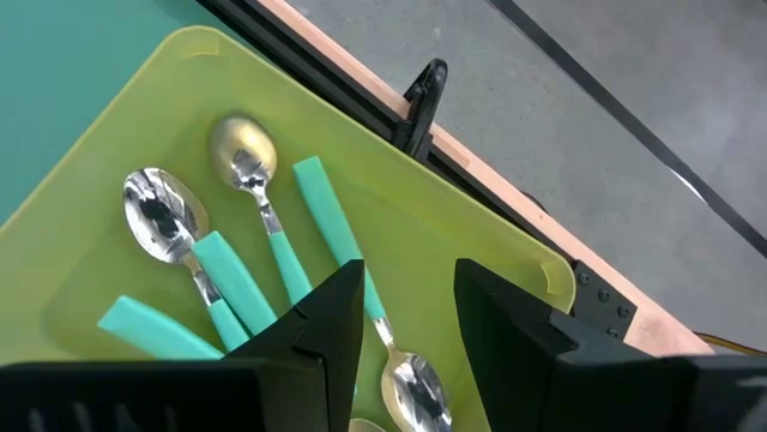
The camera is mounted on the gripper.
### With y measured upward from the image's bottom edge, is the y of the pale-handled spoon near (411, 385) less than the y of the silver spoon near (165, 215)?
Yes

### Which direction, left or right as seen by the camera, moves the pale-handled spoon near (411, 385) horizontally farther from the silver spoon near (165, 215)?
Right

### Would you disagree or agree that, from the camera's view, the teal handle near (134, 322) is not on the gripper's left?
Disagree

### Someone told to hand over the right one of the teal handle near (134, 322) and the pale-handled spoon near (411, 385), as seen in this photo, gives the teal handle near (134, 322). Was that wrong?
Yes

